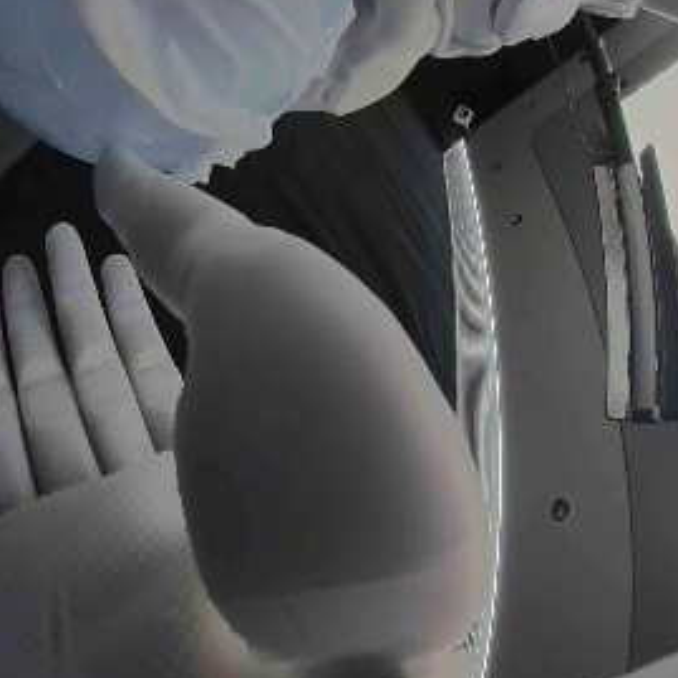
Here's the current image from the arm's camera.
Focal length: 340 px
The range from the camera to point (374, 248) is 1.3 metres.
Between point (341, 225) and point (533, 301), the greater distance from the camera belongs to point (533, 301).
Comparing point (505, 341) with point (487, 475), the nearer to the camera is point (487, 475).
